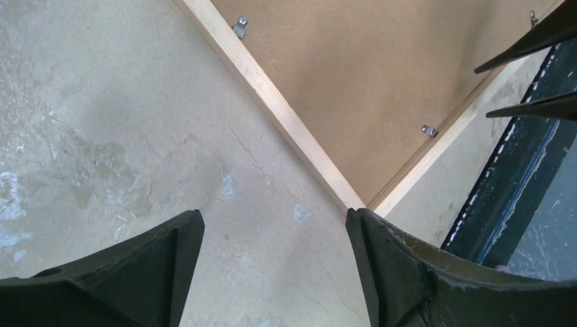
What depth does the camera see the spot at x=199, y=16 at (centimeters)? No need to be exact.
Estimated at 19 centimeters.
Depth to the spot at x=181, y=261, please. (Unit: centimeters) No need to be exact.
I'd estimate 12 centimeters.
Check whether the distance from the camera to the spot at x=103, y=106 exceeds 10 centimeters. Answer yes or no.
yes
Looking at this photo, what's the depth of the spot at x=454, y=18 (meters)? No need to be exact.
About 0.28 meters from the camera.
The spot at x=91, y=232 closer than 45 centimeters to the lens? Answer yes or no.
yes
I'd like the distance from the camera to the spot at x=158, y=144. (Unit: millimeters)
Roughly 206 millimeters.
